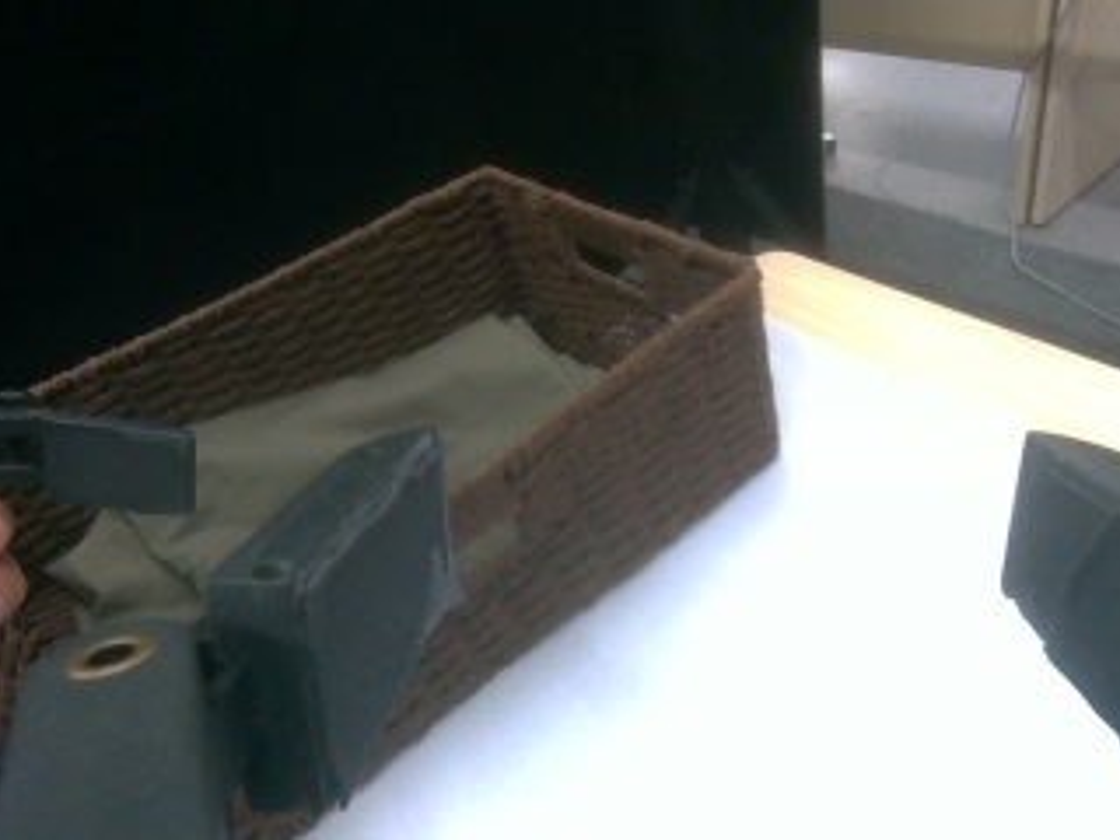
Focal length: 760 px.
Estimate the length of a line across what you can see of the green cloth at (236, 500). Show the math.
Real size ≈ 29.4 cm
Edges: (69, 585), (543, 345)
Size in pixels = sqrt((543 - 69)^2 + (585 - 345)^2) = 531 px
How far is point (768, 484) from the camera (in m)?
0.41
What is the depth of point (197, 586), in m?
0.40
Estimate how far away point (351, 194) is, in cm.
115.4
